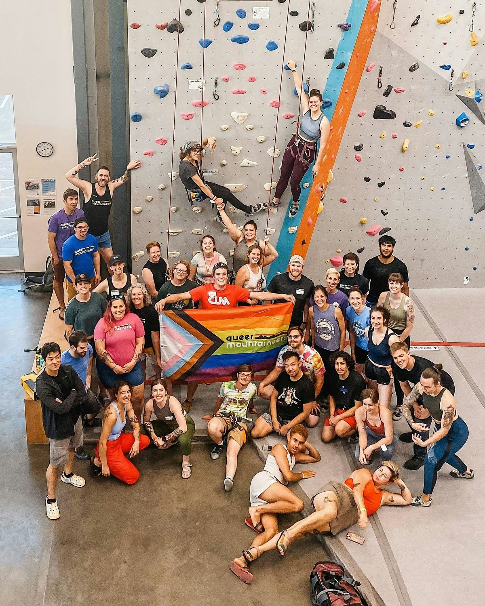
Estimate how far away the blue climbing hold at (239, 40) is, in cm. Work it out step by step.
Edge pixels: (230, 39), (249, 39)
Real size parallel to the image plane ≈ 22.3 cm
Size in pixels = 249 − 230 = 19 px
Focal length ≈ 650 px
Depth = focal length × real size / size in pixels = 650 × 22.3 / 19 = 762.9 cm
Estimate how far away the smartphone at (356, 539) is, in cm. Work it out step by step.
Edge pixels: (346, 534), (364, 541)
Real size parallel to the image plane ≈ 16.4 cm
Size in pixels = √((364 − 346)² + (541 − 534)²) = 19 px
Depth = focal length × real size / size in pixels = 650 × 16.4 / 19 = 561.1 cm
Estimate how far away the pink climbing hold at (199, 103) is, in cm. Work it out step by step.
Edge pixels: (190, 102), (209, 102)
Real size parallel to the image plane ≈ 22.7 cm
Size in pixels = 209 − 190 = 19 px
Depth = focal length × real size / size in pixels = 650 × 22.7 / 19 = 776.6 cm
